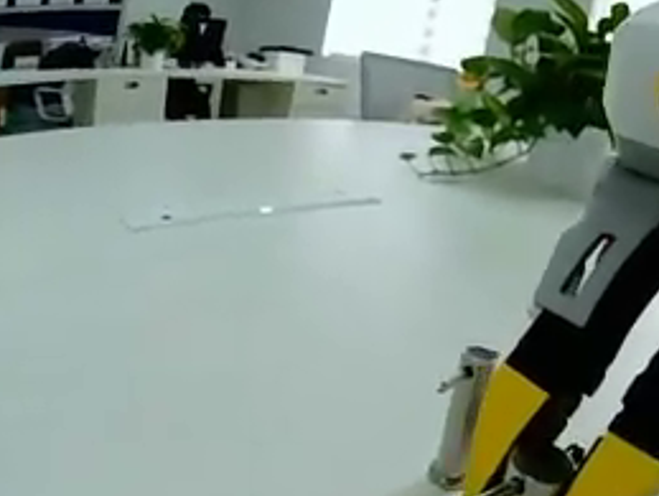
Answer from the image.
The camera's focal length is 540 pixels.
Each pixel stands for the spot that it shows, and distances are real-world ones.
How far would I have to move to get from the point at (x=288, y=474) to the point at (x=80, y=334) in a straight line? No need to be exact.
approx. 6 in

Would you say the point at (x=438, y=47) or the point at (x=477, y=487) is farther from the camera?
the point at (x=438, y=47)

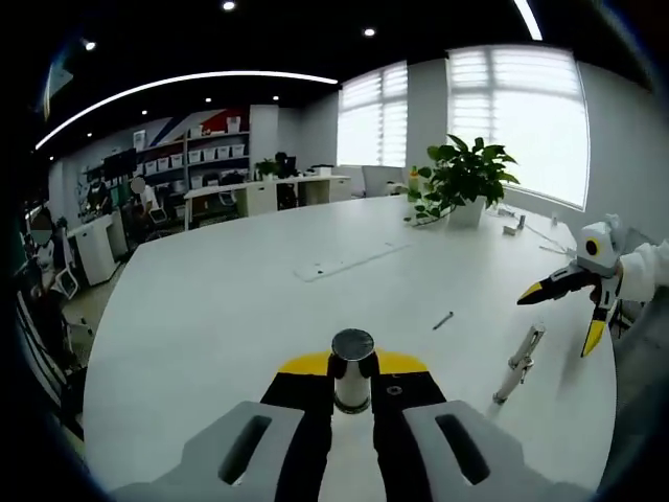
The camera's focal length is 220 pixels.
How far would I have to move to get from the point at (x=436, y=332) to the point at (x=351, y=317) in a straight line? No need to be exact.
approx. 5 in

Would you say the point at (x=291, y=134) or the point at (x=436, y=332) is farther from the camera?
the point at (x=291, y=134)

